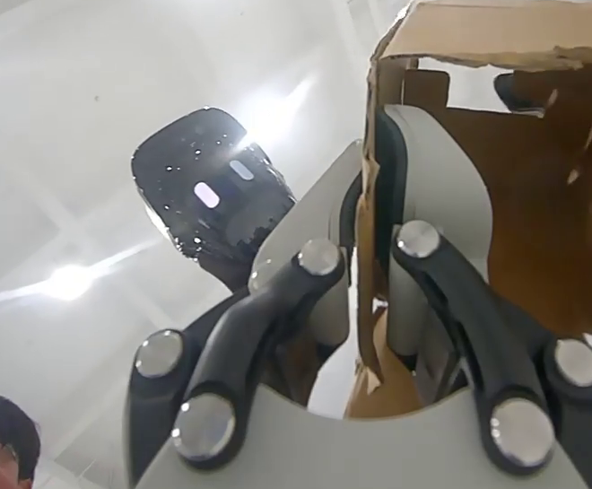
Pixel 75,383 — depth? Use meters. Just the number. 4.80
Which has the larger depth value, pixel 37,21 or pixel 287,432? pixel 37,21
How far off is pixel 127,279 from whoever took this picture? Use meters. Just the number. 4.53
